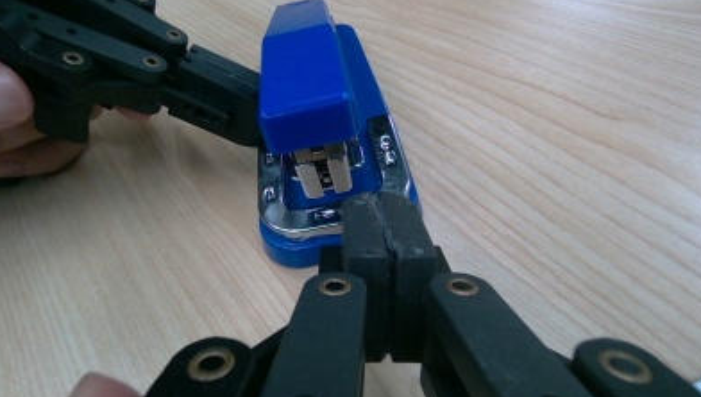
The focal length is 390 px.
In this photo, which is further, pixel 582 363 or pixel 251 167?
pixel 251 167

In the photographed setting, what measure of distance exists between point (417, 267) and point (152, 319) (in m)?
0.104

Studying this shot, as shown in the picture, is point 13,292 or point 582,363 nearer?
point 582,363

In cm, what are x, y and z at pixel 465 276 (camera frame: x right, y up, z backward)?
(2.1, -1.4, -7.2)

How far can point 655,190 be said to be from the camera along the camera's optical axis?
134 millimetres

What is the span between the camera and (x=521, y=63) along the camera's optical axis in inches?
7.29

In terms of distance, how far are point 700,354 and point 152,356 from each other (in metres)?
0.159

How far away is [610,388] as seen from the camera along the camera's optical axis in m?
0.049

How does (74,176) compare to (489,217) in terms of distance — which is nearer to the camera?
(489,217)

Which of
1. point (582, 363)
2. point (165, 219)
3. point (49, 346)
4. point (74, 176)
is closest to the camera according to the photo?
point (582, 363)

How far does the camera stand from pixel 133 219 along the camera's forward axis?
16.2cm

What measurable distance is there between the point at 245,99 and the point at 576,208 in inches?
4.81

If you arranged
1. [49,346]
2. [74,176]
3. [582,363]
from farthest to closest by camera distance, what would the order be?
1. [74,176]
2. [49,346]
3. [582,363]

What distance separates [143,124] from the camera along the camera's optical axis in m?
0.201

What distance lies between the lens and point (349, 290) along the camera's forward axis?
0.068m

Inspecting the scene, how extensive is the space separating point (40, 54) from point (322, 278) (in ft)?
0.356

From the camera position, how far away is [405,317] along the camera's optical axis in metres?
0.076

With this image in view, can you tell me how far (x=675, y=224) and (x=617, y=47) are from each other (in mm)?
99

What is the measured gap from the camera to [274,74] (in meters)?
0.092

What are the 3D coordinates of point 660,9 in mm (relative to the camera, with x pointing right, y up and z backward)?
(152, 93, -194)

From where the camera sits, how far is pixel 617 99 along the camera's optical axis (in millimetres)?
163

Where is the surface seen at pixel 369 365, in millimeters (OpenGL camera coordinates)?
(5, -48, -111)

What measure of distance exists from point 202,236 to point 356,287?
10.1 cm
